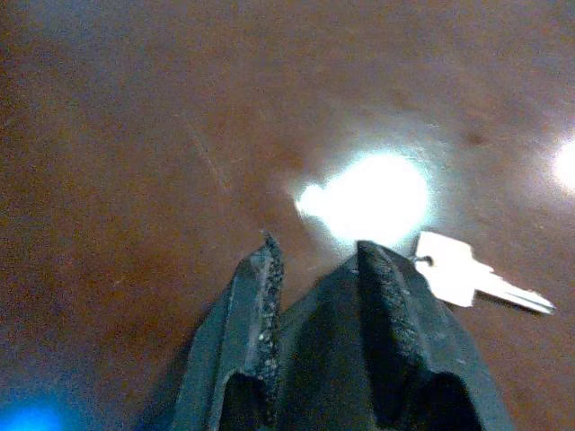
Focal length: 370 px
How far back from the lens is point (216, 148)? (Unit: cm) A rough figure will do. Just the number. 14
closer one? point (314, 296) / point (177, 405) point (177, 405)
Checking: how far is point (421, 242) from my camera right now? (Unit: cm) A rough figure will do. Just the number. 12
Work out how much farther point (302, 258) lies from the camera than point (444, 405) does. (Unit: cm) A rough figure will do. Just the number. 6
what is distance of point (196, 124) to the camera
(Unit: cm) A rough figure will do. Just the number. 14
Measure the straight-line distance from point (444, 405) to point (302, 258). (Unit: cm) A rough figure will do. Just the number. 6
